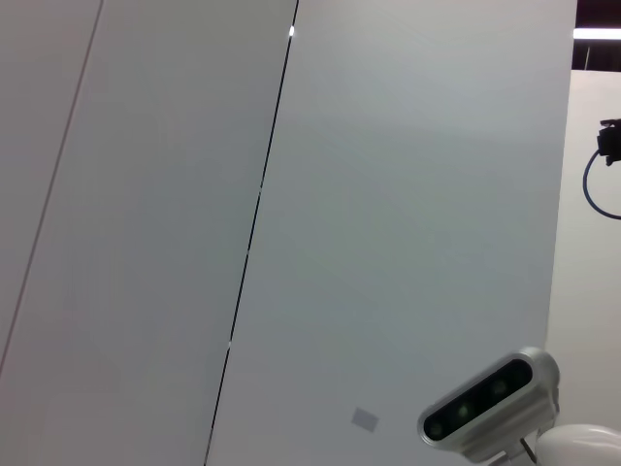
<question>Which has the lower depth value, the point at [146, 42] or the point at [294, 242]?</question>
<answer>the point at [146, 42]</answer>
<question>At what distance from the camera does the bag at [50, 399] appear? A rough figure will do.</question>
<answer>This photo doesn't show any bag.</answer>
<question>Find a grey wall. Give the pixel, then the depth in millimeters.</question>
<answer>[388, 194], 789 millimetres</answer>
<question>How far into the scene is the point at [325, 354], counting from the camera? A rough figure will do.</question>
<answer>762 millimetres</answer>
